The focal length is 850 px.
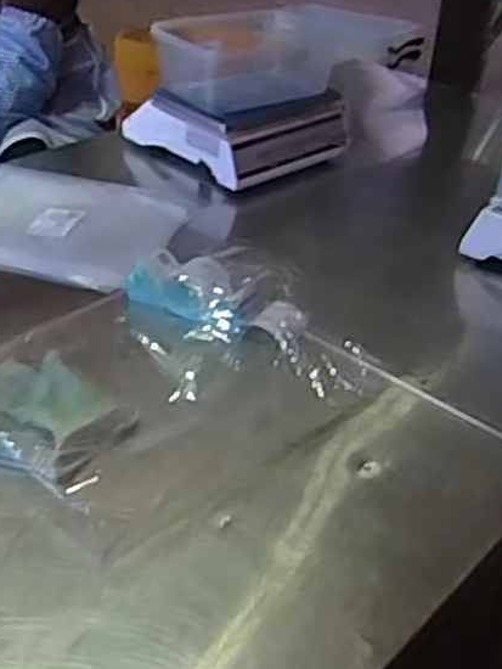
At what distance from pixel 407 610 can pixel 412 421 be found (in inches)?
9.42

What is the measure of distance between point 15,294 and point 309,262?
52.4 cm

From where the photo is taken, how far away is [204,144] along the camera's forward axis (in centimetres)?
137.1

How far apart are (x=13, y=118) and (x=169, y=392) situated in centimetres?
83.5

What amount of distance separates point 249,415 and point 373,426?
0.427ft

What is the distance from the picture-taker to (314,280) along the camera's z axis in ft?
4.716

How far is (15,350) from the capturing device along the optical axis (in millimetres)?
930

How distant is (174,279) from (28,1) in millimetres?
756

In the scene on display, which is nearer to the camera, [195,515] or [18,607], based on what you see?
[18,607]

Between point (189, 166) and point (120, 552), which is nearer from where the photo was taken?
point (120, 552)

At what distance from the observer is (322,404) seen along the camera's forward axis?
2.979ft

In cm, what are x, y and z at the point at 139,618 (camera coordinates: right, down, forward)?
(-9.1, 23.0, 68.6)

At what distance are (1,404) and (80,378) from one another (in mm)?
86

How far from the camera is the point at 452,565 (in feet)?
2.432

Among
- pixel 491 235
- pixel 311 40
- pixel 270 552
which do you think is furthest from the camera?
pixel 311 40

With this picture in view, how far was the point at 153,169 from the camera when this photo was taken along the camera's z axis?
149.0cm

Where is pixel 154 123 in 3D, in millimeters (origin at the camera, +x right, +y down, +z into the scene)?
(-159, -350, 1440)

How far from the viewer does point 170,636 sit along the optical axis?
26.70 inches

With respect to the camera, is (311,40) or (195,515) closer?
(195,515)

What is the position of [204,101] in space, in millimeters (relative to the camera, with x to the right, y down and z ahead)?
(-74, -372, 1389)

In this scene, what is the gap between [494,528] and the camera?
77.7 cm

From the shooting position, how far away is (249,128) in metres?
1.351

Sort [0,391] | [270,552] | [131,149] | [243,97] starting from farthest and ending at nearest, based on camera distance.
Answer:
[131,149]
[243,97]
[0,391]
[270,552]
